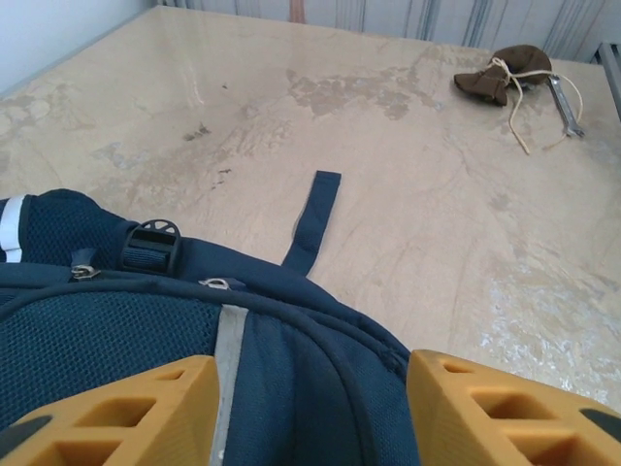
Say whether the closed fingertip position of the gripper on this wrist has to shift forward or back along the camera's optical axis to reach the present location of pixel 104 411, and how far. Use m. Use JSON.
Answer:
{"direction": "back", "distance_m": 0.023}

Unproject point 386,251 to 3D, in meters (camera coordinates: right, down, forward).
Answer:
(0.062, 0.015, 0.299)

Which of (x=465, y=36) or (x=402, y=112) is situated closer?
(x=402, y=112)

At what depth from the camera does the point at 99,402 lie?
2.74 inches

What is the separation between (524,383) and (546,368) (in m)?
0.206

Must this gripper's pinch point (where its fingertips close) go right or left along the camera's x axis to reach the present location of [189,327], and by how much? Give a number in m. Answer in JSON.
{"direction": "left", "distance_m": 0.050}

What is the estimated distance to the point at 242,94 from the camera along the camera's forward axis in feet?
1.510

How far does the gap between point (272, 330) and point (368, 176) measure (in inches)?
8.86

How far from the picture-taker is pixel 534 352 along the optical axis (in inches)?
9.57

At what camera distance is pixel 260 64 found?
1.676ft

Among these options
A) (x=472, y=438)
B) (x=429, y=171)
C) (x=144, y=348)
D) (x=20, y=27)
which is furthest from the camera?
(x=20, y=27)

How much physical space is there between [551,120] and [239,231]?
0.363 meters

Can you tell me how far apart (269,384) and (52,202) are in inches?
7.14

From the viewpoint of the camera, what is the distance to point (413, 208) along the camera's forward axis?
33.0cm

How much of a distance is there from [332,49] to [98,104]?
12.43 inches

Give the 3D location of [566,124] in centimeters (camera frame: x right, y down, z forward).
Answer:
(28.1, -11.7, 40.8)

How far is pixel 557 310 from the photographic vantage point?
26.3 cm

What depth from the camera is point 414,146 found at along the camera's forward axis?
0.388m

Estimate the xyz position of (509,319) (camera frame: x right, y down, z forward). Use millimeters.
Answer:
(139, 59, 258)

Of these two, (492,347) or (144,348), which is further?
(492,347)

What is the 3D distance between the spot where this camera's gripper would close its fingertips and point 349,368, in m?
0.070

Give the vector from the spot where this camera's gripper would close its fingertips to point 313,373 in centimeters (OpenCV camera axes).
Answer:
(0.1, 2.5, 6.8)

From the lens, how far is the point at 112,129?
41.6 centimetres

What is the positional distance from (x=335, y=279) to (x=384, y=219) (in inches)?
2.94

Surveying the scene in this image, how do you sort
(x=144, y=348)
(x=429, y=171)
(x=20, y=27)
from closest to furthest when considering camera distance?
(x=144, y=348) < (x=429, y=171) < (x=20, y=27)

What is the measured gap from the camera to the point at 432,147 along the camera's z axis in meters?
0.387

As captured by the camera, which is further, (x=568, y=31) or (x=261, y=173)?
(x=568, y=31)
